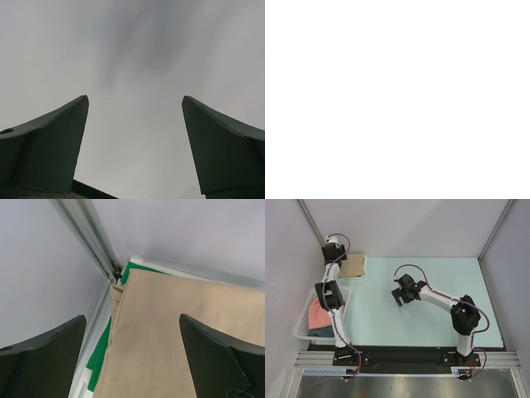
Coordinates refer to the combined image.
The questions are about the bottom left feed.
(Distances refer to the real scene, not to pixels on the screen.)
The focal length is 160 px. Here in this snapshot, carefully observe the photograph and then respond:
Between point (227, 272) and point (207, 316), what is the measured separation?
0.07 m

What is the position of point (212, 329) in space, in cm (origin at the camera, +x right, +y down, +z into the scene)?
(5.1, 2.1, 10.5)

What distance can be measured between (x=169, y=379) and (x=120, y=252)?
0.22 metres

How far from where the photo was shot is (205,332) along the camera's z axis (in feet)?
0.33

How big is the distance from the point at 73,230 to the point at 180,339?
213 millimetres

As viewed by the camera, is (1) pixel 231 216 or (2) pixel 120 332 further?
(2) pixel 120 332

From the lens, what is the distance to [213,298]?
0.752 ft

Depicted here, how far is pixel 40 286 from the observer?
200 millimetres

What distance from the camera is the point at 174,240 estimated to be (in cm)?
21.2

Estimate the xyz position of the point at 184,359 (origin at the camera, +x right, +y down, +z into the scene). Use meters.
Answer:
(0.068, 0.084, 0.216)

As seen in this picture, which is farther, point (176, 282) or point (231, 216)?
point (176, 282)

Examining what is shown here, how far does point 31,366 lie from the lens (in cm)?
7.1

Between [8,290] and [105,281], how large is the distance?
215mm

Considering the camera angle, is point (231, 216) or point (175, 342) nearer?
point (231, 216)

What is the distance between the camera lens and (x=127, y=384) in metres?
0.22

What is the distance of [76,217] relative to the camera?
208 mm

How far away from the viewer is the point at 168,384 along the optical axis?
0.21 m

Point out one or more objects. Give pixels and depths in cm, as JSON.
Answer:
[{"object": "frame post", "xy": [91, 240], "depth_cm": 25.3}, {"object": "green t-shirt", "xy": [99, 356], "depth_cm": 24.2}, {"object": "tan t-shirt", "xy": [174, 344], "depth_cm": 22.5}]
